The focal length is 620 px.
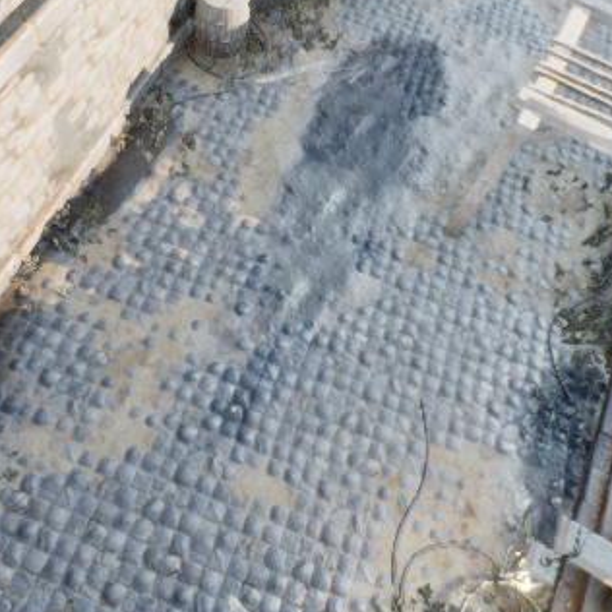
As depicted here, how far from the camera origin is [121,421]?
8291 mm

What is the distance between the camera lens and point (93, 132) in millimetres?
9739

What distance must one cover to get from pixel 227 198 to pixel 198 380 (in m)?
3.22

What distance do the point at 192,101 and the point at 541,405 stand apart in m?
7.83

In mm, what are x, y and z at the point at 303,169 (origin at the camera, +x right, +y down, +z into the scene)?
(-62, -2449, 10807)

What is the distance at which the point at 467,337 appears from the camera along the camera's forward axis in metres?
9.81

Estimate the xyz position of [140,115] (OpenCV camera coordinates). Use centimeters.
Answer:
(-296, -343, 1074)

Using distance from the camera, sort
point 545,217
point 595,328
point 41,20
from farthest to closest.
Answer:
point 545,217 → point 595,328 → point 41,20

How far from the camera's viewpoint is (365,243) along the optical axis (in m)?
10.3

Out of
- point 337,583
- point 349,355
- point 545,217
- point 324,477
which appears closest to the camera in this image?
point 337,583

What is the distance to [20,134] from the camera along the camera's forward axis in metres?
7.72

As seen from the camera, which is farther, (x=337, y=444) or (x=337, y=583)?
(x=337, y=444)

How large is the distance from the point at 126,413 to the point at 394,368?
386cm

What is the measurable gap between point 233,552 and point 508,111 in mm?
9755

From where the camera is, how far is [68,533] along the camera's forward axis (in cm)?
759

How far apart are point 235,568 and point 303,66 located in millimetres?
9027

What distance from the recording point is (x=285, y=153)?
10.9m

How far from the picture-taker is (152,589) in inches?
295

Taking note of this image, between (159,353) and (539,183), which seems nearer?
(159,353)

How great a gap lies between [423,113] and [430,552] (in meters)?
7.92

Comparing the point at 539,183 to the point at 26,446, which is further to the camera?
the point at 539,183

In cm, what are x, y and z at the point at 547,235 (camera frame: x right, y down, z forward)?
(428, -130, 1108)

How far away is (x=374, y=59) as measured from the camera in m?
12.5
